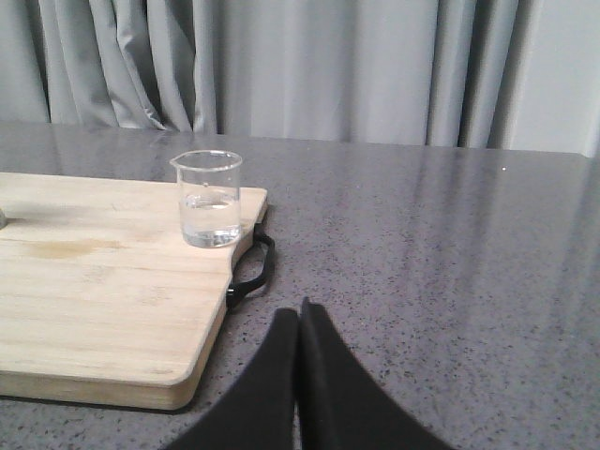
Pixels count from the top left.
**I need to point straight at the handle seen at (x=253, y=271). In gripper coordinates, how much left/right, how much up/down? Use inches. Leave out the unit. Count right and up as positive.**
(-1.4, -3.5)

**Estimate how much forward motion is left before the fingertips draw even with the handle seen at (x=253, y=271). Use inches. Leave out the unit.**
8.2

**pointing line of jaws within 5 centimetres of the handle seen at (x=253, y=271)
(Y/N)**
N

